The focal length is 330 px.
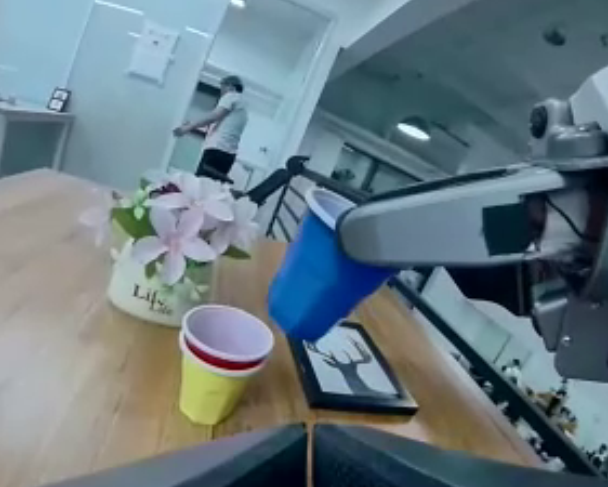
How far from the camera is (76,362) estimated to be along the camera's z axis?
0.851ft

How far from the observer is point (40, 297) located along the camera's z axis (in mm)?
315

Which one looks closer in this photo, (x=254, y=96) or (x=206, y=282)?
(x=206, y=282)

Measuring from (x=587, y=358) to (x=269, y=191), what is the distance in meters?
2.524

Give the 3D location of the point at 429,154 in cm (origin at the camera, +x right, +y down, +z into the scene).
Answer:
(221.7, -159.5, 554.1)

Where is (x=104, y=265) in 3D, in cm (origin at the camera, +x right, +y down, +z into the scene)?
(-29.3, 2.9, 43.9)

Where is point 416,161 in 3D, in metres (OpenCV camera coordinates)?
(2.011, -1.494, 5.656)

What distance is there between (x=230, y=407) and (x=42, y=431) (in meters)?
0.156

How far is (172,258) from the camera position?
28.9cm

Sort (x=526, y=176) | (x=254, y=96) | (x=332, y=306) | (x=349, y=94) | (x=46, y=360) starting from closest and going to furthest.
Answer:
(x=526, y=176), (x=332, y=306), (x=46, y=360), (x=254, y=96), (x=349, y=94)

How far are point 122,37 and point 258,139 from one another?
2.117 metres

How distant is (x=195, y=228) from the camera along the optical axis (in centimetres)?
29.7

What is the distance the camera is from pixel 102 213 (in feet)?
1.065

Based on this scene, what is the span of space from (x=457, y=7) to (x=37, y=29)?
333.2cm

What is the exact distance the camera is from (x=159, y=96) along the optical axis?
8.750 feet

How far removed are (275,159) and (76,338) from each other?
296.4 centimetres

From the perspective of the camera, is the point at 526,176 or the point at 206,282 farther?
the point at 206,282

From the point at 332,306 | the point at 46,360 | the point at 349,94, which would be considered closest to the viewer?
the point at 332,306

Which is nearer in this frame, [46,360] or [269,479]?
[269,479]

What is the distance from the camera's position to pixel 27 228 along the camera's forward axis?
43.6 cm

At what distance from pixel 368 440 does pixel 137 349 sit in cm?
30.3

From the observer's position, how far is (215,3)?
2518mm

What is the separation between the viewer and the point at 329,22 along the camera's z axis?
2730mm
